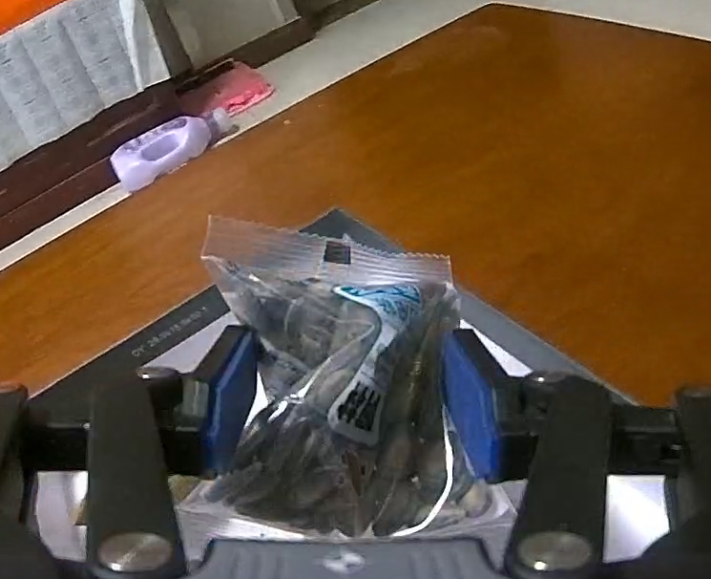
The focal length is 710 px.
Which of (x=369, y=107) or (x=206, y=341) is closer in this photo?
(x=206, y=341)

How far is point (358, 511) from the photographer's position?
0.411ft

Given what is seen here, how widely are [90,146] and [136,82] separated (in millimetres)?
224

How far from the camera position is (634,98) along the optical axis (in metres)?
0.38

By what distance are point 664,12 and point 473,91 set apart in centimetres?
144.8

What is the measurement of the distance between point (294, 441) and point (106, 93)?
188.0 cm

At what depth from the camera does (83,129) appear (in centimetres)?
181.9

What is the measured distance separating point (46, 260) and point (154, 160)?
1354 mm

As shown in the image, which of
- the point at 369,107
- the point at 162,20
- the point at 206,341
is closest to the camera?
the point at 206,341

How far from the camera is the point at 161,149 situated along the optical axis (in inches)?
70.66

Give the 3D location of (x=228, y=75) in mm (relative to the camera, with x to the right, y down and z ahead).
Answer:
(-404, -670, 2158)

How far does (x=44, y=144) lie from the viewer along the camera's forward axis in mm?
1792

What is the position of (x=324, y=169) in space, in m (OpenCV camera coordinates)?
(-0.020, -0.076, 0.450)

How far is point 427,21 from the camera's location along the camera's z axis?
2.12 m

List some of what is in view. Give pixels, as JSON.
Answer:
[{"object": "clear sunflower-seed packet", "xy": [350, 397]}]

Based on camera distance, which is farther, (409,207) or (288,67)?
(288,67)

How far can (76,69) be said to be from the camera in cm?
172.4

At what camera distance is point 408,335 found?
13.4 cm
